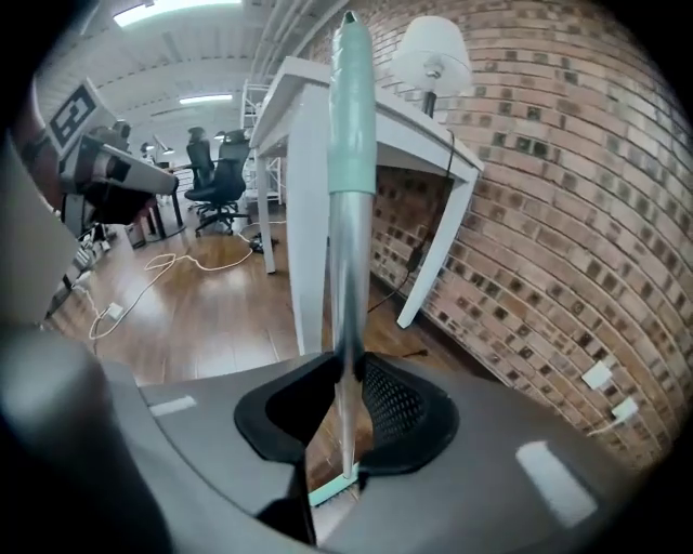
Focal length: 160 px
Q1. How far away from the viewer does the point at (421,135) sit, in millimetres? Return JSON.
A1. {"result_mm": 225}

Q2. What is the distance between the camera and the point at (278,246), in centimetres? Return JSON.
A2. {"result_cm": 135.1}

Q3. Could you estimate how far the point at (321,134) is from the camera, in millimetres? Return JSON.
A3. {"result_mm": 158}

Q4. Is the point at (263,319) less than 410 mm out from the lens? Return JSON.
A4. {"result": false}

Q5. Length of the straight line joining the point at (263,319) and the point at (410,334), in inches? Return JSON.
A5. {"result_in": 28.6}

